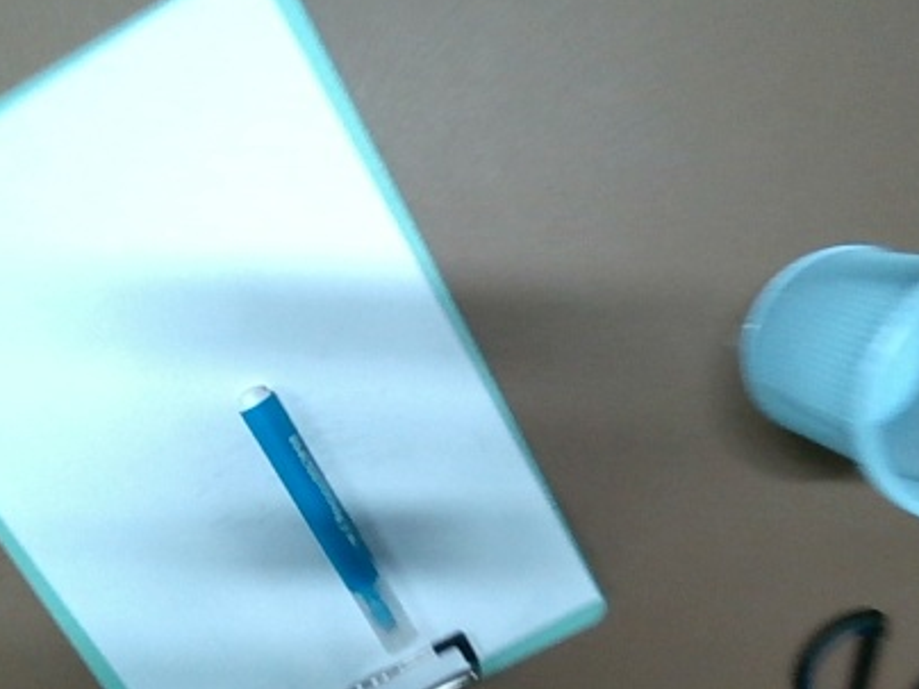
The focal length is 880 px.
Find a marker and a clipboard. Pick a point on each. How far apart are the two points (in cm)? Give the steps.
Marker: pixel (265, 414), depth ≈ 36.0 cm
Clipboard: pixel (167, 228), depth ≈ 35.3 cm
Gap in the image plane ≈ 8.4 cm
Depth gap = 36.0 - 35.3 = 0.7 cm
Distance = √(gap in the image plane² + depth gap²) = √(8.4² + 0.7²) = 8.4 cm
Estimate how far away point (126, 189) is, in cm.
34.8
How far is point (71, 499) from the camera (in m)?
0.382
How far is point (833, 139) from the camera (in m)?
0.353
